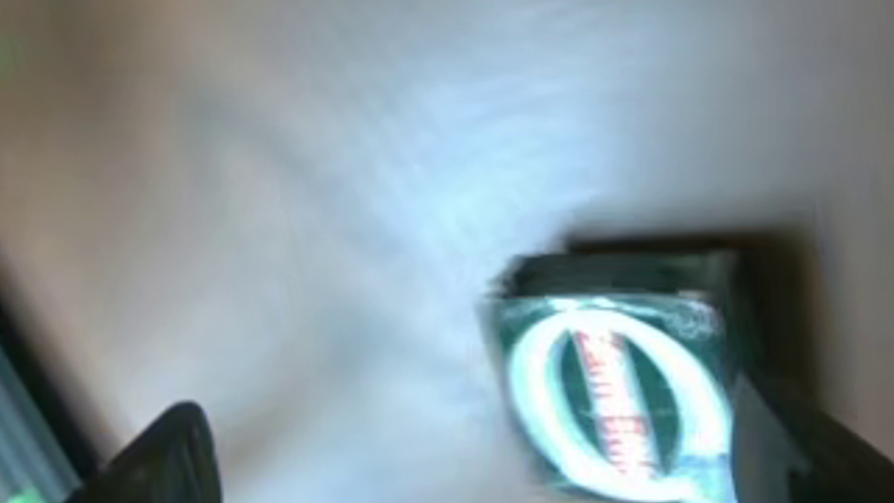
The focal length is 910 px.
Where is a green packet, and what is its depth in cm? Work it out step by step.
Position in the image: (602, 317)
Edges: (610, 254), (612, 498)
Apparent size = √((612 - 610)² + (498 - 254)²) = 244 px
Actual size ≈ 6.7 cm
Distance = focal length · actual size / apparent size = 910 · 6.7 / 244 = 25.0 cm
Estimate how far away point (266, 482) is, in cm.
34.6
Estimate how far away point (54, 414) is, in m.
0.403
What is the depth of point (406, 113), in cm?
27.9
